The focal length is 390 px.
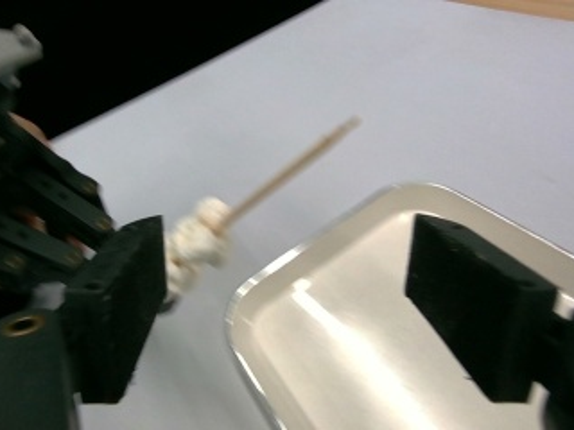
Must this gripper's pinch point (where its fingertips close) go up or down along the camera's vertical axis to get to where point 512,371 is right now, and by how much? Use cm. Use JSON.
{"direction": "down", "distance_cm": 2.2}

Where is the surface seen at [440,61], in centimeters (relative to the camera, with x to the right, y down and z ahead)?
(13.5, -13.6, 35.7)

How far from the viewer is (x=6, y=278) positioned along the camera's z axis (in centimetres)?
15.1

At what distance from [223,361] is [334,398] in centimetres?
6.2

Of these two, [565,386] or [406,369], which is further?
[406,369]

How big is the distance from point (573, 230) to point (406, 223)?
8.2 centimetres

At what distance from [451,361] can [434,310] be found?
4.18 inches

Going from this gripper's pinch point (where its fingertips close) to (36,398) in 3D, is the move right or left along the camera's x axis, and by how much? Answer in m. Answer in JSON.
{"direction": "left", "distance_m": 0.031}

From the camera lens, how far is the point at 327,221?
0.259m

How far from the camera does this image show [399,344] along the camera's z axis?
0.191m

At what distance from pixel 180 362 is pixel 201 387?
2.0 centimetres

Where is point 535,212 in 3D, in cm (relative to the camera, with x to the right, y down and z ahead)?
(13.8, -0.2, 22.9)

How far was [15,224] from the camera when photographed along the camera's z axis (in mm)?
157

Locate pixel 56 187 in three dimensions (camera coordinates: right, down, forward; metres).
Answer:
(-0.108, -0.013, 0.173)

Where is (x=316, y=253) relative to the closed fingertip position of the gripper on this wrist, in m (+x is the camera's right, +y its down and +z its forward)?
(0.018, 0.016, 0.115)

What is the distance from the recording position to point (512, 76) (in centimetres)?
31.9

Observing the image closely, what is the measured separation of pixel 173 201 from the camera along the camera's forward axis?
308 millimetres

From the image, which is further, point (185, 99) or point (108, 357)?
point (185, 99)

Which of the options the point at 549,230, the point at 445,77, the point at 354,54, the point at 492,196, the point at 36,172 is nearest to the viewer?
the point at 36,172

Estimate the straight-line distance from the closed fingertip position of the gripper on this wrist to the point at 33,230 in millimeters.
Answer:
118

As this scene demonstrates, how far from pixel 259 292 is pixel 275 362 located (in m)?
0.038

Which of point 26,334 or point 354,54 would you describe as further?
point 354,54

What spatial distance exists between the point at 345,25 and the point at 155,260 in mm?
445

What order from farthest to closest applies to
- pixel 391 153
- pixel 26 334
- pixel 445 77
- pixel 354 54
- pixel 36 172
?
1. pixel 354 54
2. pixel 445 77
3. pixel 391 153
4. pixel 36 172
5. pixel 26 334

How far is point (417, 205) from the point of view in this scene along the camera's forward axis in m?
0.243

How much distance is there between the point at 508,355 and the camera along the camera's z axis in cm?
7.2

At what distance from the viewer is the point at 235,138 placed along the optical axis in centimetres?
34.9
